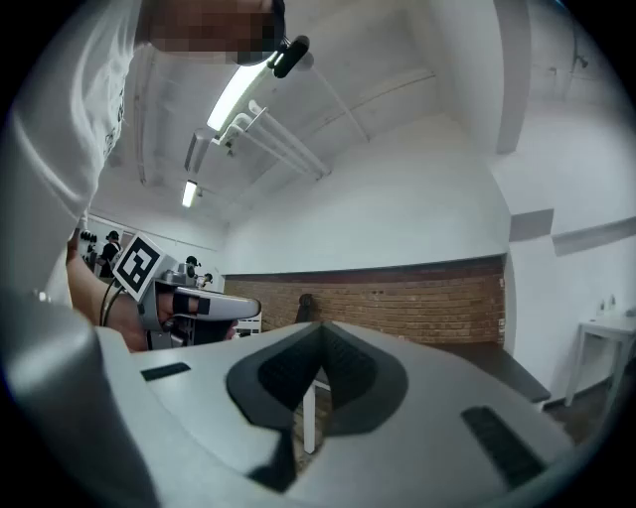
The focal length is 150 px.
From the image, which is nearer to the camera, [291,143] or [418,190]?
[418,190]

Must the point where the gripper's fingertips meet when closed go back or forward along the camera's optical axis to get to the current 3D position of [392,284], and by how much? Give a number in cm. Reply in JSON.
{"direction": "forward", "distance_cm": 119.5}

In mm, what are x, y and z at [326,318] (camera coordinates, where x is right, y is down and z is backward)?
(52, 814, -1638)

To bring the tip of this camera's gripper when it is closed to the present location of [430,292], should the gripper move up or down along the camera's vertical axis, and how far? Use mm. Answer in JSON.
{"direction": "down", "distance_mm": 312}

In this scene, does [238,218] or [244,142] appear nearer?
[244,142]

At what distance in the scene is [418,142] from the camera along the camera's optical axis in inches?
49.17

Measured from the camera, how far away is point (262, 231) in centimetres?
279.1

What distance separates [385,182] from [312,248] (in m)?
1.125

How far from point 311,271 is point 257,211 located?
2.253 m

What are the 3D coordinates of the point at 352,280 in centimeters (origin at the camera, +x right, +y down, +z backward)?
(32.6, 33.7, -156.9)

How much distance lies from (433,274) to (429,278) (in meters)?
0.048

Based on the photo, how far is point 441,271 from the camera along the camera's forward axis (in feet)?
3.456

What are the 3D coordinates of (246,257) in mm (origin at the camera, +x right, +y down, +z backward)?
(-1595, 181, -2981)

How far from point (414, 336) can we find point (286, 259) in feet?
5.862

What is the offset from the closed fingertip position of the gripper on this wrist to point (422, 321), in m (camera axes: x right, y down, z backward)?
(0.854, 0.562, -0.939)

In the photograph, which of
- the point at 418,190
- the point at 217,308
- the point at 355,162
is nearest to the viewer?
the point at 217,308

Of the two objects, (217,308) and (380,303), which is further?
(380,303)

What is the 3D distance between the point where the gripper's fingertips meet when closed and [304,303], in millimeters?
1685

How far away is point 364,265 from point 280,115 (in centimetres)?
207.1

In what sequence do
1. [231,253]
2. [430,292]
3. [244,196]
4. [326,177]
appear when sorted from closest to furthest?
[430,292], [326,177], [244,196], [231,253]

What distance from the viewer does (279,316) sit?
2145mm

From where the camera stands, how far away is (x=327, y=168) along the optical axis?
78.05 inches

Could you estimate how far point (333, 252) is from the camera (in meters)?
1.632

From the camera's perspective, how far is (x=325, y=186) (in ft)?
6.521

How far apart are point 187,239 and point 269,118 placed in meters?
3.993

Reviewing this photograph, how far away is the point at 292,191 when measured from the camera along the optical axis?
2.482 metres

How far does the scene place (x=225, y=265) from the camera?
3849 millimetres
